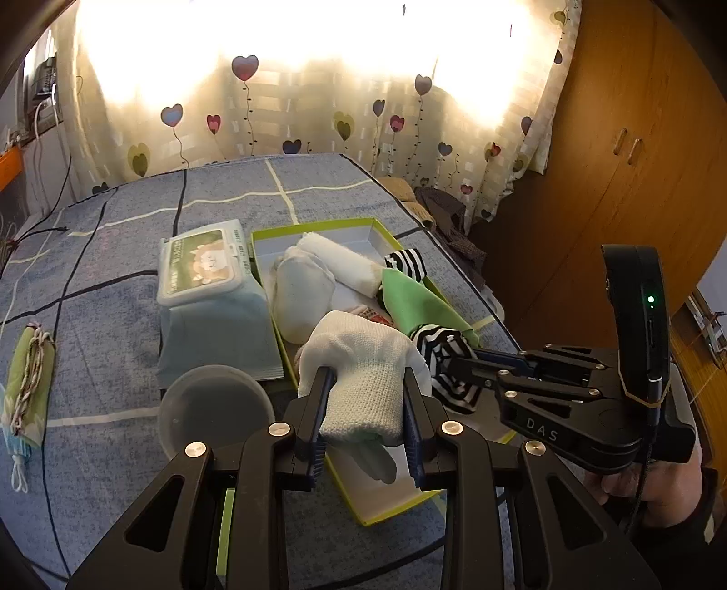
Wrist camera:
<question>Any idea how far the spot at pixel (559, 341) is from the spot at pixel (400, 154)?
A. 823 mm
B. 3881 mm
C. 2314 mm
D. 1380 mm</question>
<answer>A.</answer>
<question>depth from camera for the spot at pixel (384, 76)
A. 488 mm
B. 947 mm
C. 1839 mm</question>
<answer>A.</answer>
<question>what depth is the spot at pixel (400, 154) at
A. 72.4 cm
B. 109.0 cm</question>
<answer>A.</answer>
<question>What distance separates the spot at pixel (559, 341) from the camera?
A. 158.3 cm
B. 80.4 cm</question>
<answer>B.</answer>
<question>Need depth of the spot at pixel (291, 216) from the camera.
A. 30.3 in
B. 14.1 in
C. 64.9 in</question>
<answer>B.</answer>
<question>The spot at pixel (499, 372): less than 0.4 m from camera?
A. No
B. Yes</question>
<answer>B.</answer>
